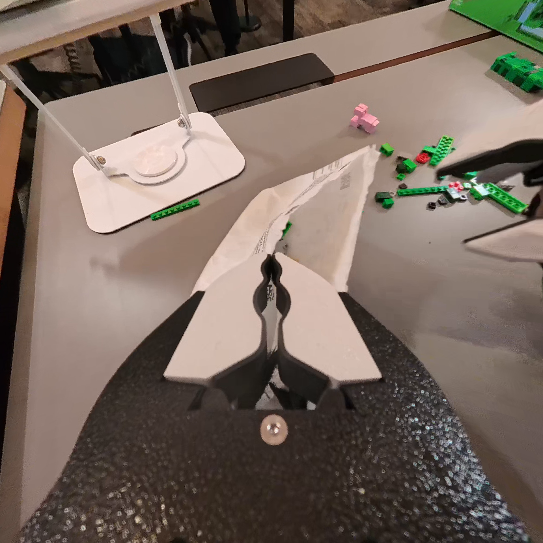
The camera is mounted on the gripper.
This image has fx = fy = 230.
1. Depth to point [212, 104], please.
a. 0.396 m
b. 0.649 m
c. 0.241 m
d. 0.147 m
a
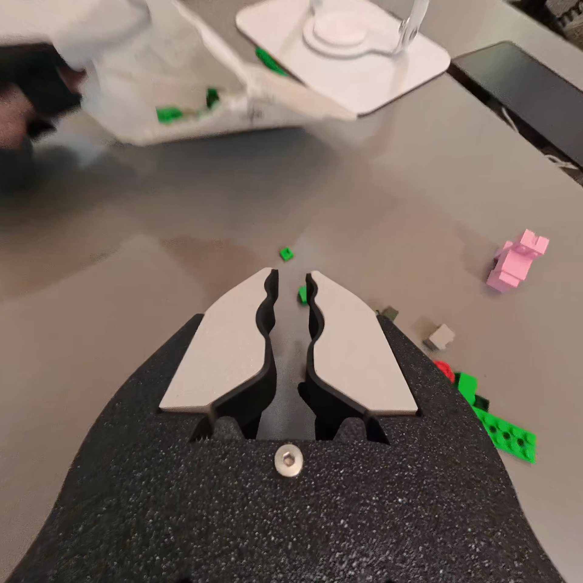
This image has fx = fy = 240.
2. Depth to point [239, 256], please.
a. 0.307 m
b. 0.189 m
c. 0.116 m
b
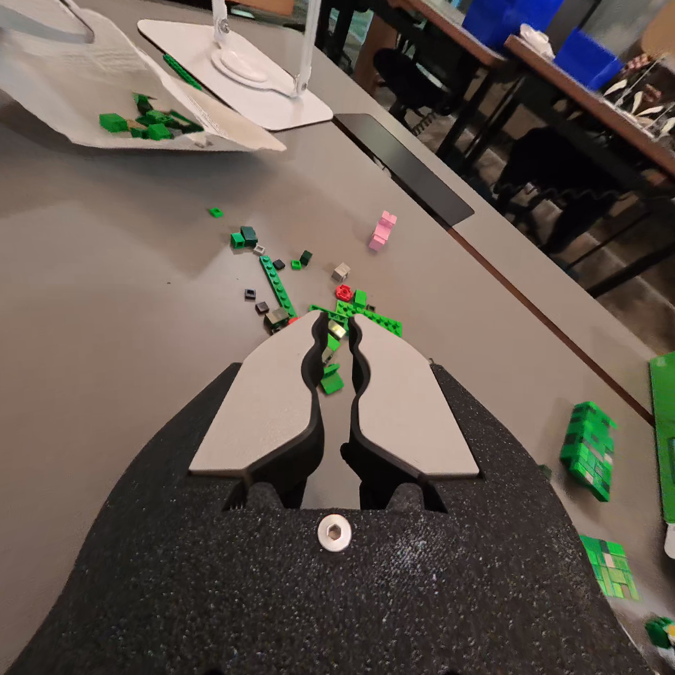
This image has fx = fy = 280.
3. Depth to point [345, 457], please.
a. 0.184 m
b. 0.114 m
a
